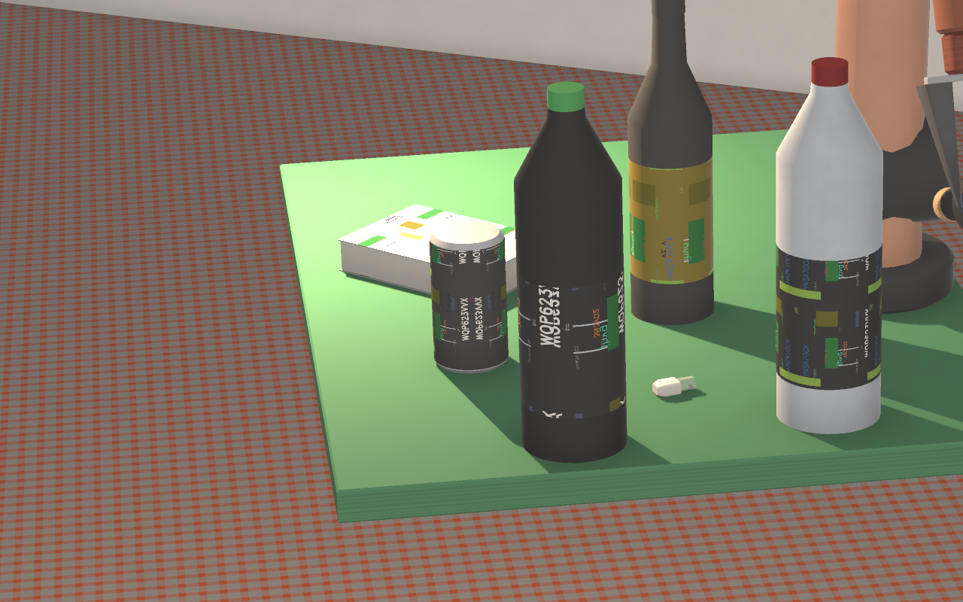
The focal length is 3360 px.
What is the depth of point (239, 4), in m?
7.08
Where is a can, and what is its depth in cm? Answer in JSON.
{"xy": [469, 296], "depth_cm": 293.0}
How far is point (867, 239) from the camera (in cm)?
276.1
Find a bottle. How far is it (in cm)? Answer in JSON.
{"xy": [829, 261], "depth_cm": 275.7}
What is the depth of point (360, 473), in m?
2.77
